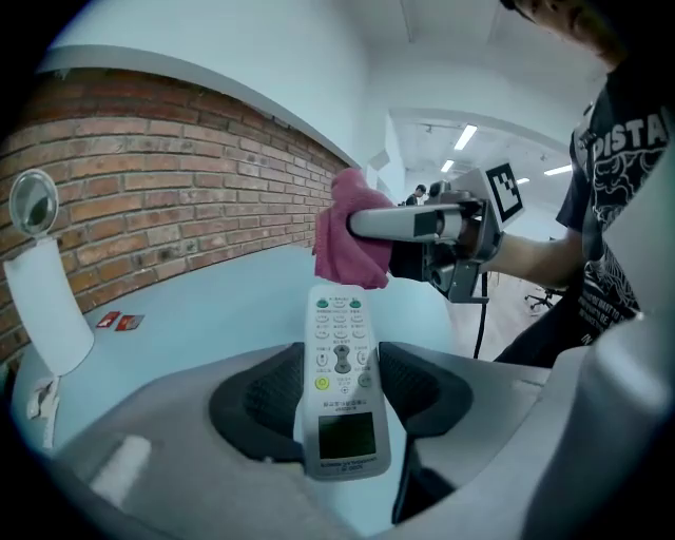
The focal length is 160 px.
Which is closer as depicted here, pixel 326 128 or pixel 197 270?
pixel 197 270

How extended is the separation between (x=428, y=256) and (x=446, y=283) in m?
0.040

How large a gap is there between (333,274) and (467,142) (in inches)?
178.59

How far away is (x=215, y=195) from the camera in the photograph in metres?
0.489

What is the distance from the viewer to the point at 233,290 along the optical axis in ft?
1.269

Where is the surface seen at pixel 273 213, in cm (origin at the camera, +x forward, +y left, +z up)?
(78.8, 35.8, 27.4)

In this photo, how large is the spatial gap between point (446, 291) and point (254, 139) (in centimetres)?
88.5

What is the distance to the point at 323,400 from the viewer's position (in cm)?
7.1

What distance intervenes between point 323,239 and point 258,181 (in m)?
0.729

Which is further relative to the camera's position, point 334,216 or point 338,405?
point 334,216

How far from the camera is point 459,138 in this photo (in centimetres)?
238.3

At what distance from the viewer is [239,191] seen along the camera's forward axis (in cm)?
58.0

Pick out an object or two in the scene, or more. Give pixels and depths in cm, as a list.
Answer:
- remote (340, 371): 8.0 cm

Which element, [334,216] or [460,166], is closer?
[334,216]

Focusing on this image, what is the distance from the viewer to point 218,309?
304mm

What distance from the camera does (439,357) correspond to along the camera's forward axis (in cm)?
6.1

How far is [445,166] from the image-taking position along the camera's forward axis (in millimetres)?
3514

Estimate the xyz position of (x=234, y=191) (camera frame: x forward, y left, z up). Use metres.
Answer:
(0.559, 0.445, 0.308)
